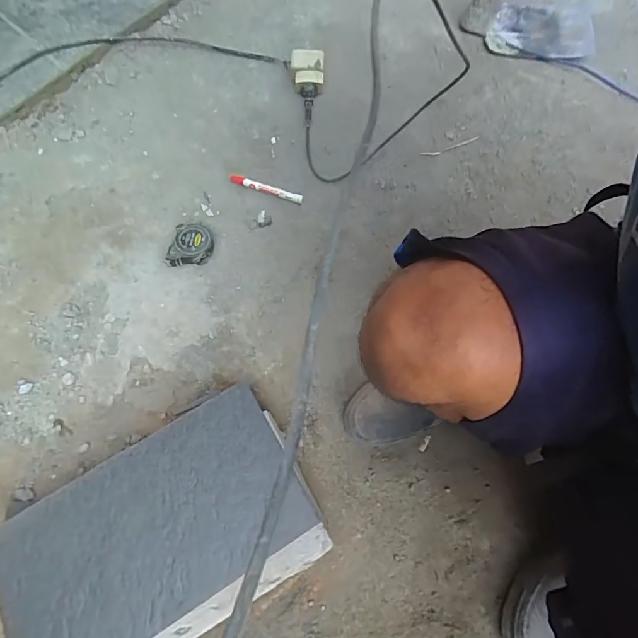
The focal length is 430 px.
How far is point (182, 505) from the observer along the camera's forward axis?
591 mm

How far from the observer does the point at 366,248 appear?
799 millimetres

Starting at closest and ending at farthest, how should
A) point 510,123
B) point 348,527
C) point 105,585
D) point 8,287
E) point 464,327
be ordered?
point 464,327
point 105,585
point 348,527
point 8,287
point 510,123

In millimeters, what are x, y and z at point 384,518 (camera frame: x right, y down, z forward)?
(96, 295, 662)

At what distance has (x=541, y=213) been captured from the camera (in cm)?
82.7

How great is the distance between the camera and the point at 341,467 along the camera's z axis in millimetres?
685

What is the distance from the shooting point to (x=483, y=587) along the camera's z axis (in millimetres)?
637

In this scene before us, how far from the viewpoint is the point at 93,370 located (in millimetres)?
699

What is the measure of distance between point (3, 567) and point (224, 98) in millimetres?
857

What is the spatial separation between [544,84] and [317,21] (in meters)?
0.508

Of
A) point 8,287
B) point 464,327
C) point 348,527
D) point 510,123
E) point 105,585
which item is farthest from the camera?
point 510,123

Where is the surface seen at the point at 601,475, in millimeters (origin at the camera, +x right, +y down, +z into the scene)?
(290, 158, 457)

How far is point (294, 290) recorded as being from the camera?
76.0 cm

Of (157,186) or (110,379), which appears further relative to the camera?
(157,186)

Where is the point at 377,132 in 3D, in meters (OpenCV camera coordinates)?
(0.120, -0.384, 0.848)

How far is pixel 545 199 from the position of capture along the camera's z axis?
32.72 inches

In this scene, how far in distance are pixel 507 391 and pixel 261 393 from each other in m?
0.497

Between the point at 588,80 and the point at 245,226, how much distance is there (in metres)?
0.805

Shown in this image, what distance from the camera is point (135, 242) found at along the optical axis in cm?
76.9

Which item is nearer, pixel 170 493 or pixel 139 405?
pixel 170 493

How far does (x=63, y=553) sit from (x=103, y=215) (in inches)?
21.61

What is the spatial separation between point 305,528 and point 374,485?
14.1 cm

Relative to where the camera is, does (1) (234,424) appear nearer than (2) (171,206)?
Yes
